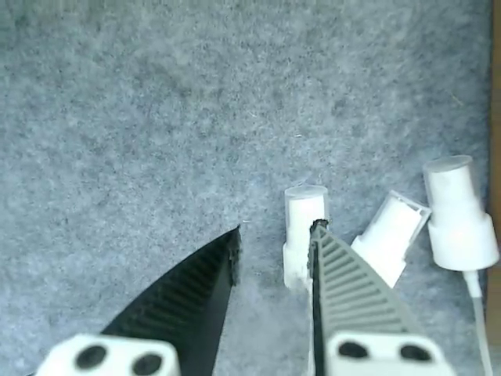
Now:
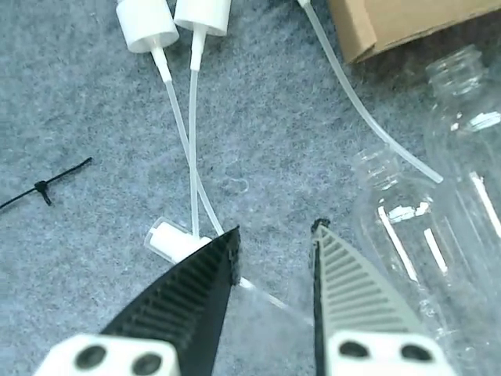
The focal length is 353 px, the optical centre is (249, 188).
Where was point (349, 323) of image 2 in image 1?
on the gripper
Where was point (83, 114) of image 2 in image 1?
hidden
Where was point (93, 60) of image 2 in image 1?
hidden
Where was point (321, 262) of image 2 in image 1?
on the gripper
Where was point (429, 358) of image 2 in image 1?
on the gripper
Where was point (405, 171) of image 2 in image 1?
out of view
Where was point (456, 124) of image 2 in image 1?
out of view
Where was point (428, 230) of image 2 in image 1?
out of view
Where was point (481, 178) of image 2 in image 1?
out of view
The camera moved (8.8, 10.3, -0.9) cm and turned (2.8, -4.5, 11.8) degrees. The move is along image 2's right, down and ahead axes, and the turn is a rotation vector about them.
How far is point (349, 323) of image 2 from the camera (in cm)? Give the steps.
Same point in image 1: it moves with the camera, so can't triangulate
Depth by eye: about 8.3 cm
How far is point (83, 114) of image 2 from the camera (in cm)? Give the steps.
Same point in image 1: hidden, so can't triangulate
Depth by eye: about 18.0 cm
